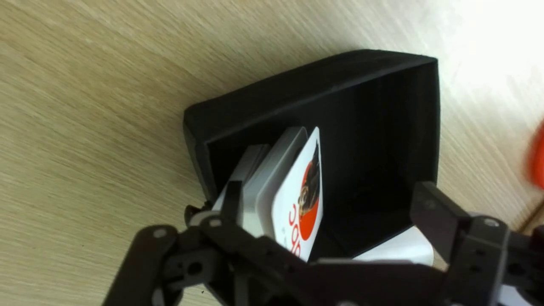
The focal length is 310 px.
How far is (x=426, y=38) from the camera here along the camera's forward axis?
275 millimetres

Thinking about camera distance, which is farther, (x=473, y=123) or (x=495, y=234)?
(x=473, y=123)

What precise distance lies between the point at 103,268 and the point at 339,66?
23.4 cm

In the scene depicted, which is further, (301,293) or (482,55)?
(482,55)

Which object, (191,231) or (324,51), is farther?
(324,51)

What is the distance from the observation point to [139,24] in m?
0.192

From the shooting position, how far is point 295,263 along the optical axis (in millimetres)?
87

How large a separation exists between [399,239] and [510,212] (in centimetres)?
24.8

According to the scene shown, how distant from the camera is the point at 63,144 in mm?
201

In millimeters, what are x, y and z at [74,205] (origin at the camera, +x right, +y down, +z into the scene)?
(-138, 36, 218)

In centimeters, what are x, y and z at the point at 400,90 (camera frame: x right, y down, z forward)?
(9.9, -4.9, 23.9)

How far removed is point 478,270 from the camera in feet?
0.275

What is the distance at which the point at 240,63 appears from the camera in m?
0.224

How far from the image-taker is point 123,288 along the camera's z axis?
83mm

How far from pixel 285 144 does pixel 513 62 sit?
0.284m

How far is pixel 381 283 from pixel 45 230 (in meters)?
0.229

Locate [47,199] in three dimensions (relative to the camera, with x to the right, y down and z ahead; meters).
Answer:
(-0.150, 0.030, 0.210)

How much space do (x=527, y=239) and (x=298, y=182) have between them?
11.2 cm

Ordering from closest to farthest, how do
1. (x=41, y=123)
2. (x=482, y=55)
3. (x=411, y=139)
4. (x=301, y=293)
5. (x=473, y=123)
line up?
(x=301, y=293) → (x=41, y=123) → (x=411, y=139) → (x=482, y=55) → (x=473, y=123)

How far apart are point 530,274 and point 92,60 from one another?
23.8cm

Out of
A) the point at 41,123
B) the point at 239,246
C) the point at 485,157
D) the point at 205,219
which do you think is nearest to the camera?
the point at 239,246

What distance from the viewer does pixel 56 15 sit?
176mm

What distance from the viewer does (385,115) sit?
0.892 feet
